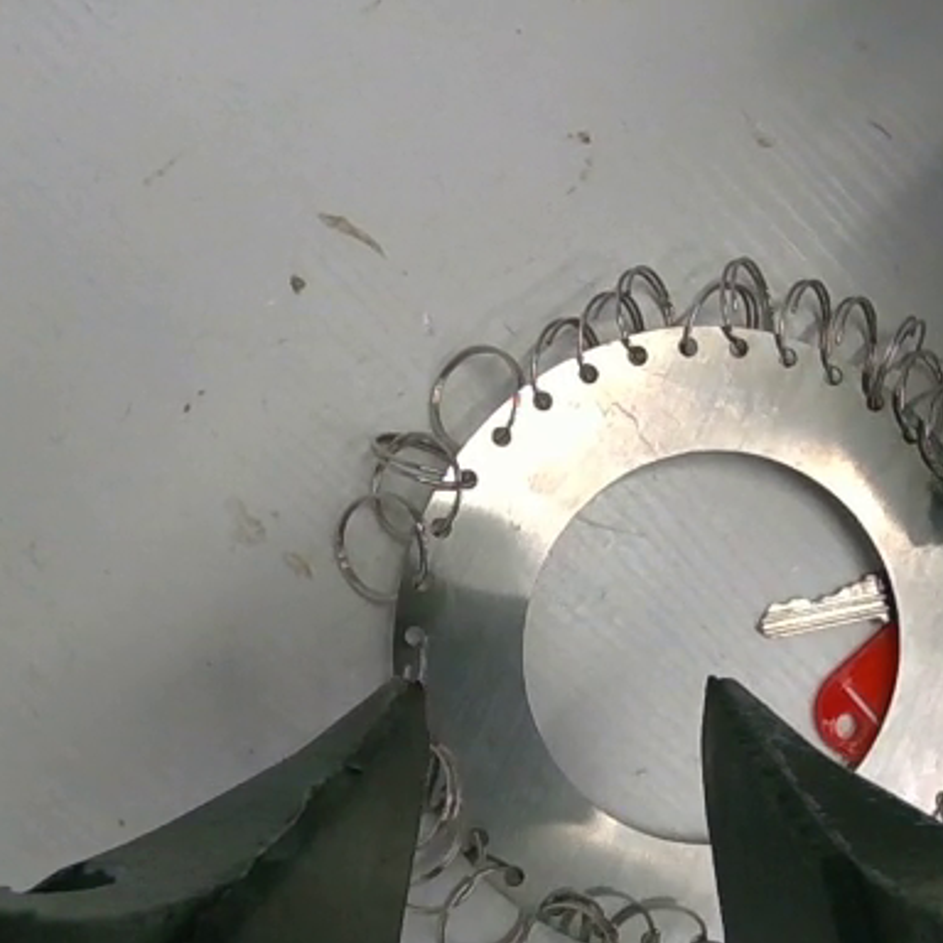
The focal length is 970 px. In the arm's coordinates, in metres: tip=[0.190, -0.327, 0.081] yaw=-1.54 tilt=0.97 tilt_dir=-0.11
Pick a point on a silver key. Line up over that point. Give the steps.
Silver key: pixel (865, 600)
Spot straight below the gripper: (518, 684)
Offset right in the picture ≈ 0.081 m
Offset up in the picture ≈ 0.020 m
Picture right, in the arm's axes = (cos(yaw), sin(yaw)) = (cos(-1.54), sin(-1.54)) = (0.031, -1.000)
Picture up, in the arm's axes = (-sin(yaw), cos(yaw)) = (1.000, 0.031)
Move = offset right * picture right + offset up * picture up = 0.081 * (0.031, -1.000) + 0.020 * (1.000, 0.031) = (0.023, -0.080) m
Goal = tip + move = (0.190, -0.327) + (0.023, -0.080) = (0.213, -0.407) m
Distance to move = sqrt(0.023^2 + (-0.080)^2) = 0.083 m
Lined up before moving (within 0.02 m)? 0.083 >= 0.02, so no
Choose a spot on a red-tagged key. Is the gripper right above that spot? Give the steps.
Red-tagged key: pixel (853, 698)
Spot straight below the gripper: (518, 684)
Offset right in the picture ≈ 0.078 m
Offset up in the picture ≈ -0.003 m
Picture right, in the arm's axes = (cos(yaw), sin(yaw)) = (cos(-1.54), sin(-1.54)) = (0.031, -1.000)
Picture up, in the arm's axes = (-sin(yaw), cos(yaw)) = (1.000, 0.031)
Move = offset right * picture right + offset up * picture up = 0.078 * (0.031, -1.000) + (-0.003) * (1.000, 0.031) = (-0.001, -0.078) m
Goal = tip + move = (0.190, -0.327) + (-0.001, -0.078) = (0.189, -0.405) m
Distance to move = sqrt((-0.001)^2 + (-0.078)^2) = 0.078 m
Lined up (within 0.02 m)? 0.078 >= 0.02, so no
